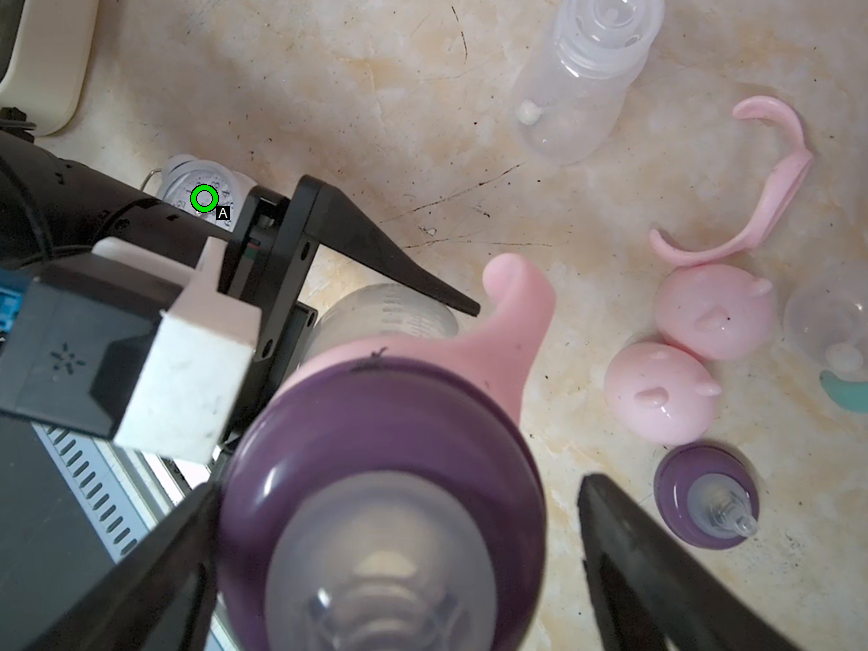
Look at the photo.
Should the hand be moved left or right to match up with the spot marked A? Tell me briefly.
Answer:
Easy: left.
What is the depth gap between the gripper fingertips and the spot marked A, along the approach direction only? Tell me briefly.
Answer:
Around 10.9 inches to go.
